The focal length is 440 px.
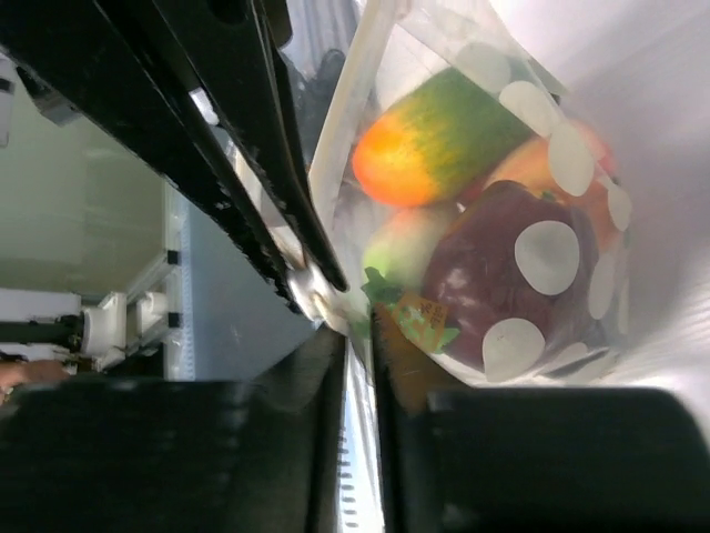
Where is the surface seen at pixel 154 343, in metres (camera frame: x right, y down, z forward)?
(-0.415, 0.149, 0.871)

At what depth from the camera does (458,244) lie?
0.667 feet

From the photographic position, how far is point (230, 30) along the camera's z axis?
0.094 metres

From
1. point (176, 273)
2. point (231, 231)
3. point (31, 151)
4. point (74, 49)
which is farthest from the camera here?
point (31, 151)

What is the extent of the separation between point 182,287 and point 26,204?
933 mm

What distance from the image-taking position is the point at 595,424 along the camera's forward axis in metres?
0.032

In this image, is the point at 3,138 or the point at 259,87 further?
the point at 3,138

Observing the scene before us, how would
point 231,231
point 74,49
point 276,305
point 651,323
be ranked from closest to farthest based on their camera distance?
point 74,49, point 231,231, point 651,323, point 276,305

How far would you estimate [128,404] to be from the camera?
0.110 ft

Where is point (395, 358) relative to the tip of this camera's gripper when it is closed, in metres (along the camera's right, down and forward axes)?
(0.009, 0.004, -0.049)

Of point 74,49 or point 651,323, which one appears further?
point 651,323

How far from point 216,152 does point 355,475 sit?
397 millimetres

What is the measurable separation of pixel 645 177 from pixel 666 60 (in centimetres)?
7.4

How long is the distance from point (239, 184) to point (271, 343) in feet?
1.556

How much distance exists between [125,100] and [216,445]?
88 mm

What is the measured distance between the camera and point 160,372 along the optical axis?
0.879m

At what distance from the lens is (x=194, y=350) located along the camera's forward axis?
744 millimetres

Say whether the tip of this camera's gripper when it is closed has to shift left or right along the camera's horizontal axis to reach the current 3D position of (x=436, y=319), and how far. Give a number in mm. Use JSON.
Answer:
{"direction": "right", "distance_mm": 36}

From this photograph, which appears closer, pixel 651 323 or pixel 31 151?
pixel 651 323

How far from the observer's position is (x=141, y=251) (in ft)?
5.557

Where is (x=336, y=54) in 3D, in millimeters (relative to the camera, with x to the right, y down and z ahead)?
(-29, -267, 536)

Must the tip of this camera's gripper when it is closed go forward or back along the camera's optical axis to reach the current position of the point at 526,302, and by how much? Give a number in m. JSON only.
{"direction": "forward", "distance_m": 0.046}

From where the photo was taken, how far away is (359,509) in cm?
41.9

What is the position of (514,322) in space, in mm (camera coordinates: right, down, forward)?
(69, 24, 195)

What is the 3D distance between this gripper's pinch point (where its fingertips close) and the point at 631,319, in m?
0.207

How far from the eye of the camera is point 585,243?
0.207 m

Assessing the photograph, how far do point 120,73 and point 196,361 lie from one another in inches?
28.02
